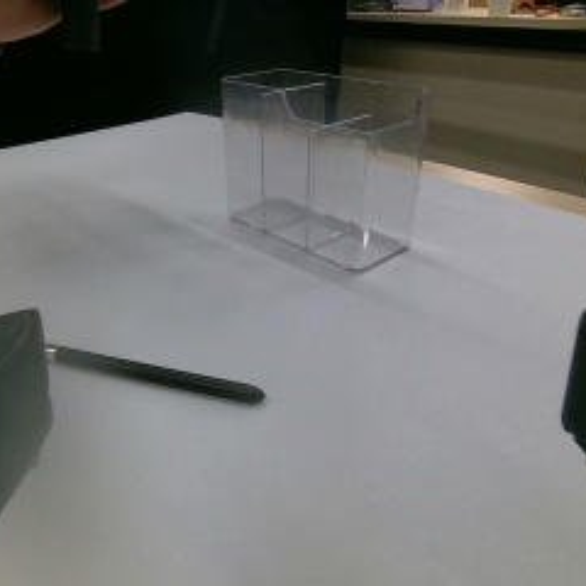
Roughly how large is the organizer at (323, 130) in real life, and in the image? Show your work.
True size ≈ 13.2 cm
Opposite edges: (227, 157), (418, 182)
Size in the image = √((418 − 227)² + (182 − 157)²) = 193 px
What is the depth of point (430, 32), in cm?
148.8
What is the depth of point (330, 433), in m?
0.212
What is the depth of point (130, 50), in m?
1.023
